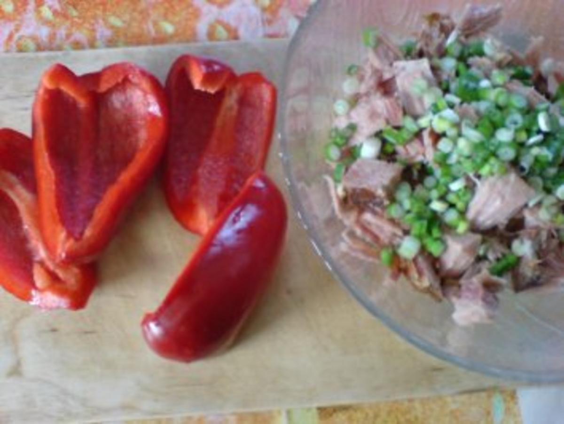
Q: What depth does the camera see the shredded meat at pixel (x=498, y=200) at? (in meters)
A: ~0.532 meters
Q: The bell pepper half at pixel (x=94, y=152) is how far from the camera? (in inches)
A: ~23.0 inches
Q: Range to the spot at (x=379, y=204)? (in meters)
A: ~0.551 meters
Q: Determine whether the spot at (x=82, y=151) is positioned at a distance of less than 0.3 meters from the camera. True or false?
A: false
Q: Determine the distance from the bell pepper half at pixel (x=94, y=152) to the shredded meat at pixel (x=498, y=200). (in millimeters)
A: ~187 millimeters
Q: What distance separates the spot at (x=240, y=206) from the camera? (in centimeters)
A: ~56.7 centimeters
